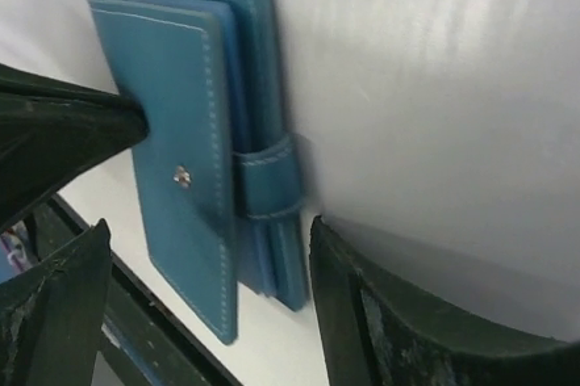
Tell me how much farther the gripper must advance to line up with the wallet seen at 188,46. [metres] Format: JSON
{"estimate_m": 0.029}
